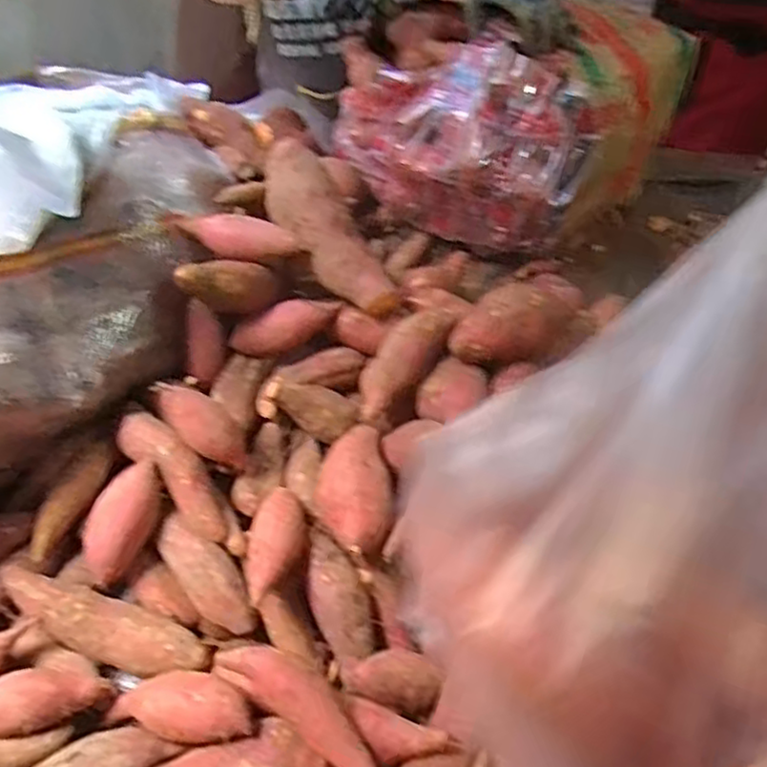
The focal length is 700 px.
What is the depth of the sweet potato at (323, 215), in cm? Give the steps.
Edge pixels: (274, 143), (380, 315)
True size ≈ 22.4 cm
Size in pixels = √((380 - 274)² + (315 - 143)²) = 202 px
Distance = focal length × true size / size in pixels = 700 × 22.4 / 202 = 77.6 cm
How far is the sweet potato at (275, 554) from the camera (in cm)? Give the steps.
Edge pixels: (279, 486), (257, 607)
True size ≈ 11.3 cm
Size in pixels = √((279 - 257)² + (607 - 486)²) = 123 px
Distance = focal length × true size / size in pixels = 700 × 11.3 / 123 = 64.3 cm
